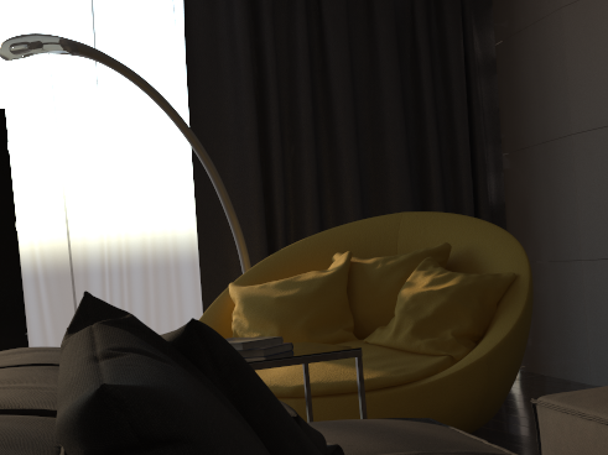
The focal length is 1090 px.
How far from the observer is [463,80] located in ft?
22.1

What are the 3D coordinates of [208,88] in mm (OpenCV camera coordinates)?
(-497, -747, 6114)

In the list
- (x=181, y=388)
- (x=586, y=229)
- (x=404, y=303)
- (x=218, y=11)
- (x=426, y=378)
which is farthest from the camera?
(x=218, y=11)

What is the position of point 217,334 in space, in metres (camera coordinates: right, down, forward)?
(-0.10, 0.12, 1.29)

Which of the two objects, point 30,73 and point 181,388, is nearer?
point 181,388

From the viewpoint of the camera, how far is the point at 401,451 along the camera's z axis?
215 centimetres

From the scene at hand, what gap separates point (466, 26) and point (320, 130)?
1.18 meters

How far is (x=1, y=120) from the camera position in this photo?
2.98 metres

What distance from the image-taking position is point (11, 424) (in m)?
1.20

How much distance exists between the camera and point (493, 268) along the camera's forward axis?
14.7 ft

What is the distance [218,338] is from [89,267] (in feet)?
16.3

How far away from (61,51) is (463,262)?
184 centimetres

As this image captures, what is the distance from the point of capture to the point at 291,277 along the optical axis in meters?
4.70

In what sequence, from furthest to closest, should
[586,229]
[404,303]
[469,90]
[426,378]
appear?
[469,90] > [586,229] > [404,303] > [426,378]

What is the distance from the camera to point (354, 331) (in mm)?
4622

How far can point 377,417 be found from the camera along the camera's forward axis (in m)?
3.91

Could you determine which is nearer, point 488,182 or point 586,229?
point 586,229

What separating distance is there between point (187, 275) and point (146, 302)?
0.29 m

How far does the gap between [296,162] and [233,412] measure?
516cm

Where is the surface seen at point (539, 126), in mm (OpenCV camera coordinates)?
(1372, -597, 6305)

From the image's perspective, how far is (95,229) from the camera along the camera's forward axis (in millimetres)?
6106

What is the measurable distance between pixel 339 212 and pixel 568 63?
5.17ft

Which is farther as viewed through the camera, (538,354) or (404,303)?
(538,354)
